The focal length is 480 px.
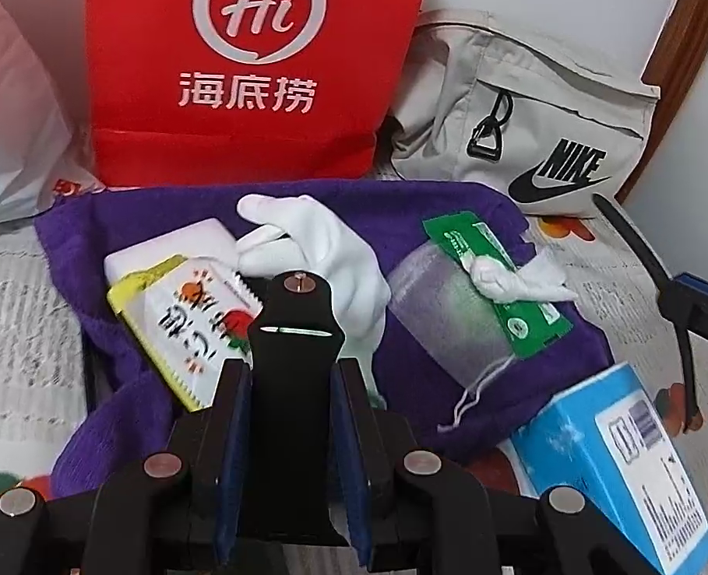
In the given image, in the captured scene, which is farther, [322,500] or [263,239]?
[263,239]

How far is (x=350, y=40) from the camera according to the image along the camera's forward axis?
11.78 inches

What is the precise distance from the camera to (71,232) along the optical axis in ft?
0.83

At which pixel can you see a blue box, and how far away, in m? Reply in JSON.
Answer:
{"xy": [615, 466], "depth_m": 0.231}

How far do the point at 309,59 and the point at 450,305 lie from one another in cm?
19.4

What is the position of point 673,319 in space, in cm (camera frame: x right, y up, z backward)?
(15.3, -1.8, -19.1)

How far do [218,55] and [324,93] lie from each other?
0.08 meters

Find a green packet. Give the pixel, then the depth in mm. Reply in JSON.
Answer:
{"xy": [530, 330], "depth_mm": 311}

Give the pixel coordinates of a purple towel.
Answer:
(469, 210)

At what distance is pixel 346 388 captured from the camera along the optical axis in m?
0.11

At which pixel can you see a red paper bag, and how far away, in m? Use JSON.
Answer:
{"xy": [258, 22], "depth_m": 0.269}

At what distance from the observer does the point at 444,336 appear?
31.6 cm

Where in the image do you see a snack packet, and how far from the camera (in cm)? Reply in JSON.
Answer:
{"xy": [188, 326], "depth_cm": 21.3}

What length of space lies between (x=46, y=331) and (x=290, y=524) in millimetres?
213

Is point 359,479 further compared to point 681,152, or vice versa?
point 681,152

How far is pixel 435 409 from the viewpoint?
290 mm

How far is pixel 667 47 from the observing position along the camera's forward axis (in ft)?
1.75

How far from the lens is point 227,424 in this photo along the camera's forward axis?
0.288 ft

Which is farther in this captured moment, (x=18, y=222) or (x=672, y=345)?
(x=672, y=345)

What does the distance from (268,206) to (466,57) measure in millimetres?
220

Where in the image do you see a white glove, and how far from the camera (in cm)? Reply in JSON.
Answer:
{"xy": [336, 264], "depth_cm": 27.8}

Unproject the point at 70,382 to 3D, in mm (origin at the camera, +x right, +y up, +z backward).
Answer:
(-156, -56, -231)

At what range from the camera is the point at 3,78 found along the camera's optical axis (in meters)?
0.21
